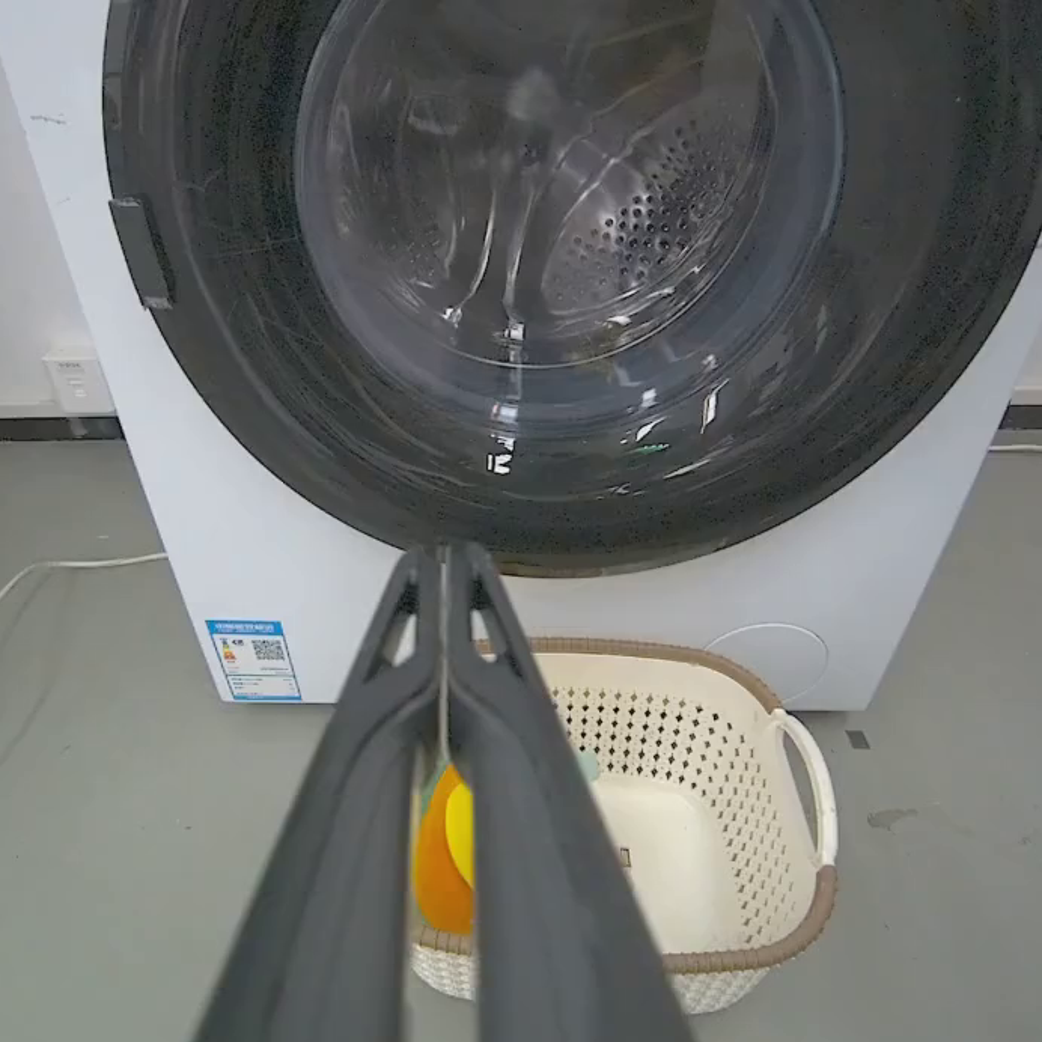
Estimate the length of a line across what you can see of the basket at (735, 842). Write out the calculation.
Actual span ≈ 23.7 cm
Endpoints: (652, 644), (785, 961)
Span in the image = √((785 - 652)² + (961 - 644)²) = 344 px
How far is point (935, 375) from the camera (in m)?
0.412
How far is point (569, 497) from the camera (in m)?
0.493
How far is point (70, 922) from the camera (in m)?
0.590
